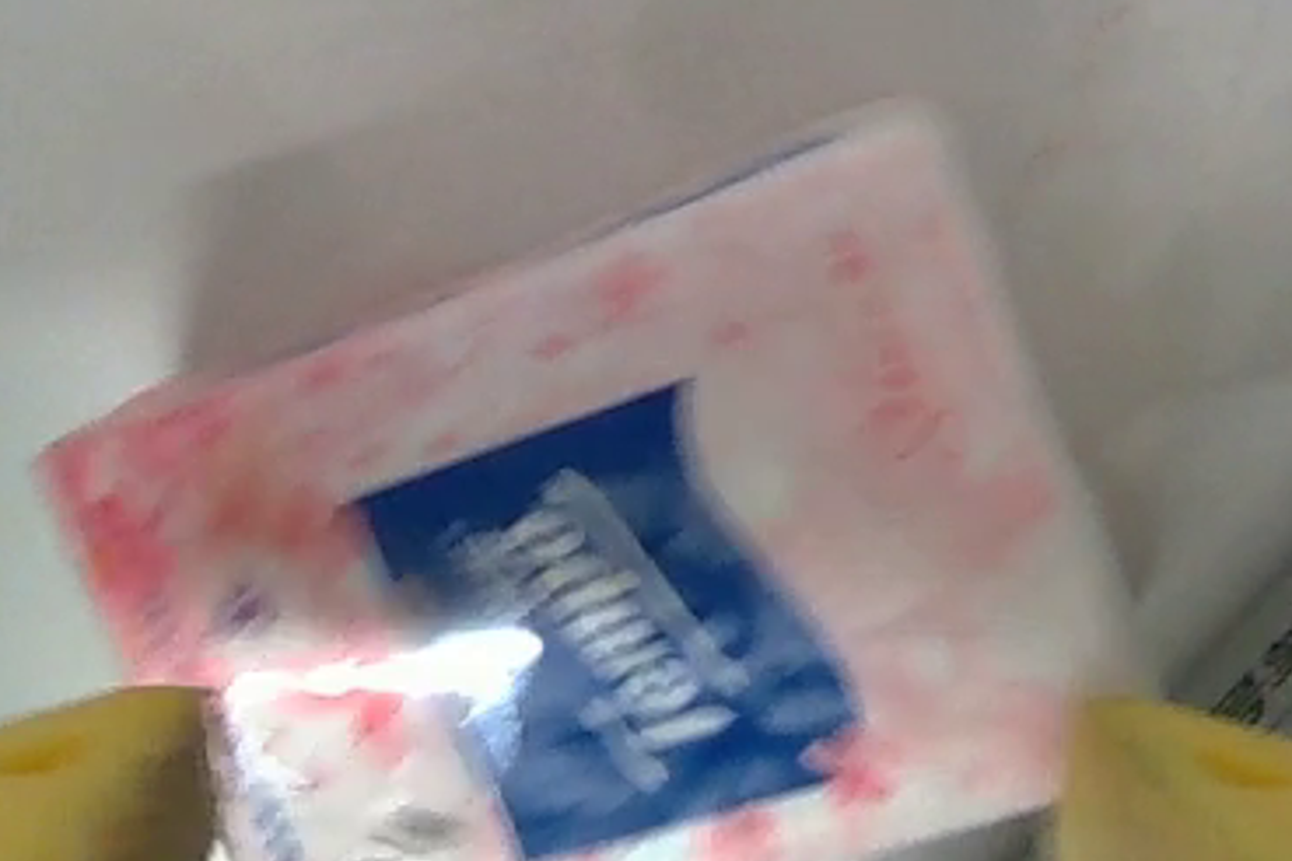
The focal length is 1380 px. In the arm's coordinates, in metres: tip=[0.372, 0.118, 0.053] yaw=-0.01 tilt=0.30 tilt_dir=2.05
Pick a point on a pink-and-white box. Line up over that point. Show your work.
Pink-and-white box: pixel (593, 565)
Spot straight below the gripper: (652, 710)
Offset right in the image ~ -0.004 m
Offset up in the image ~ 0.011 m
Image right, in the arm's axes = (cos(yaw), sin(yaw)) = (cos(-0.01), sin(-0.01)) = (1.000, -0.010)
Image up, in the arm's axes = (-sin(yaw), cos(yaw)) = (0.010, 1.000)
Move = offset right * image right + offset up * image up = -0.004 * (1.000, -0.010) + 0.011 * (0.010, 1.000) = (-0.004, 0.011) m
Goal = tip + move = (0.372, 0.118) + (-0.004, 0.011) = (0.368, 0.129) m
Length of the move = sqrt((-0.004)**2 + 0.011**2) = 0.012 m
Lined up already (within 0.02 m)? 0.012 < 0.02, so yes
